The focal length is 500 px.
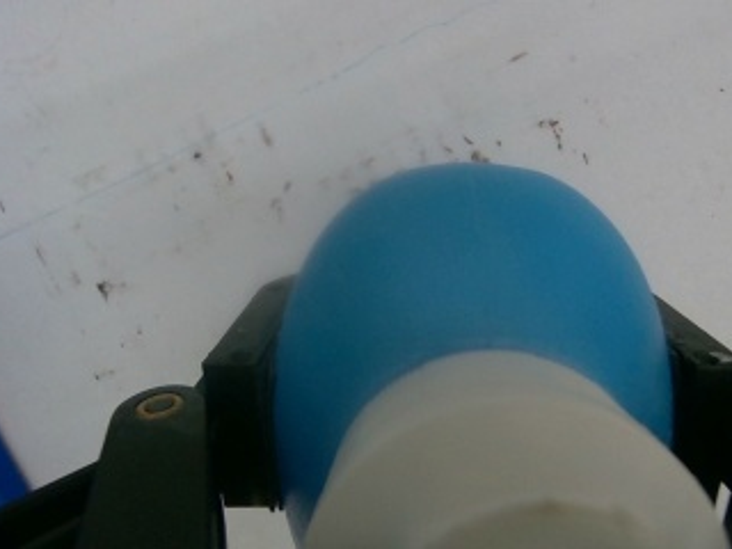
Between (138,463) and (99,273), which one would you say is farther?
(99,273)

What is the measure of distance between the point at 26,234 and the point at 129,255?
0.158 feet

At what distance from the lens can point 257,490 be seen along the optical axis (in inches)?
3.13

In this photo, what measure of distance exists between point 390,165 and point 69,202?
145 mm

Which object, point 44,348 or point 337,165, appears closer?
point 337,165

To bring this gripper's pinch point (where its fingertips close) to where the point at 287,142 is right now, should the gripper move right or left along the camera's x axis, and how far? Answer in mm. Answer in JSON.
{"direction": "left", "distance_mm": 52}

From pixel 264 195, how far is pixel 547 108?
0.422 feet

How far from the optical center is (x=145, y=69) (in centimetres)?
22.0

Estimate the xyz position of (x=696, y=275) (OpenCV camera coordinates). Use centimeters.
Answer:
(14.7, 0.1, 21.0)

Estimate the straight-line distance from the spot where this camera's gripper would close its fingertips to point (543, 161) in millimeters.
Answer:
127

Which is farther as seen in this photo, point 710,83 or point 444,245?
point 710,83

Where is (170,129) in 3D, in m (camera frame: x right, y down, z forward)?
(-0.085, -0.063, 0.223)

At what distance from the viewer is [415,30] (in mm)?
207

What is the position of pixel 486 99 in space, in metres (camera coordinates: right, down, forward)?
(0.051, -0.075, 0.209)

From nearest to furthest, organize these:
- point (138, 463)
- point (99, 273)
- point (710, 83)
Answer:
point (138, 463), point (710, 83), point (99, 273)

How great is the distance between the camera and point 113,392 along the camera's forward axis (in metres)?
0.243

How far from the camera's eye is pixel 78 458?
0.250 meters

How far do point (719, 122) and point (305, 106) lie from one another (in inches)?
6.99

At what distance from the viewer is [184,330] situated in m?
0.235

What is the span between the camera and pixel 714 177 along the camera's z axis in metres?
0.204

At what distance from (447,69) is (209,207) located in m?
0.120

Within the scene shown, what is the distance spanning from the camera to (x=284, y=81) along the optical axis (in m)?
0.215

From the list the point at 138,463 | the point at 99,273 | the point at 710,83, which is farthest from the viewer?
the point at 99,273

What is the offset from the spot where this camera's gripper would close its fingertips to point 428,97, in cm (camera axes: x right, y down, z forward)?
(0.9, -8.3, 9.8)

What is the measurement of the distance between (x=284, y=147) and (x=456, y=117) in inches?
2.97

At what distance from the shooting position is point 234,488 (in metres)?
0.079

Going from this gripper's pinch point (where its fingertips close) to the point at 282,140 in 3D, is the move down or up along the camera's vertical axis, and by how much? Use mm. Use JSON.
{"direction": "up", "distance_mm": 66}
